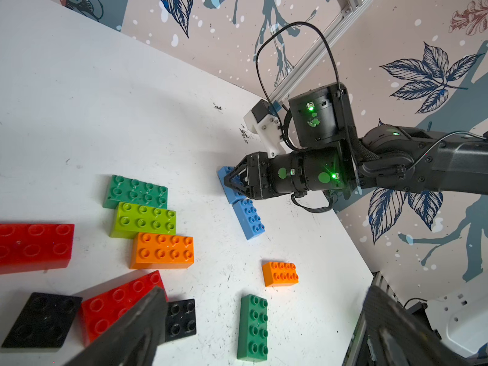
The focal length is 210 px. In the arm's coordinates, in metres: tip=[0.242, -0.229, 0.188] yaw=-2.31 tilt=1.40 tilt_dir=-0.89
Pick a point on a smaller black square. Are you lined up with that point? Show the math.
Smaller black square: pixel (181, 319)
Going straight down, the gripper lands at: (130, 365)
Gap right in the image ≈ 0.026 m
Gap up in the image ≈ 0.033 m
Image right, in the arm's axes = (cos(yaw), sin(yaw)) = (cos(-2.31), sin(-2.31)) = (-0.674, -0.739)
Image up, in the arm's axes = (-sin(yaw), cos(yaw)) = (0.739, -0.674)
Move = gap right × image right + gap up × image up = 0.026 × (-0.674, -0.739) + 0.033 × (0.739, -0.674) = (0.007, -0.041) m
New position = tip + move = (0.242, -0.229) + (0.007, -0.041) = (0.249, -0.270) m
Length of the move = √(0.007² + (-0.041)²) = 0.042 m
Lined up (within 0.02 m)? 0.042 ≥ 0.02, so no
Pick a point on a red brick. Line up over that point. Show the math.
Red brick: pixel (121, 301)
Going straight down, the gripper lands at: (130, 365)
Gap right in the image ≈ -0.032 m
Gap up in the image ≈ 0.034 m
Image right, in the arm's axes = (cos(yaw), sin(yaw)) = (cos(-2.31), sin(-2.31)) = (-0.674, -0.739)
Image up, in the arm's axes = (-sin(yaw), cos(yaw)) = (0.739, -0.674)
Move = gap right × image right + gap up × image up = -0.032 × (-0.674, -0.739) + 0.034 × (0.739, -0.674) = (0.047, 0.001) m
New position = tip + move = (0.242, -0.229) + (0.047, 0.001) = (0.289, -0.228) m
Length of the move = √(0.047² + 0.001²) = 0.047 m
Lined up to begin with (within 0.02 m)? 0.047 ≥ 0.02, so no
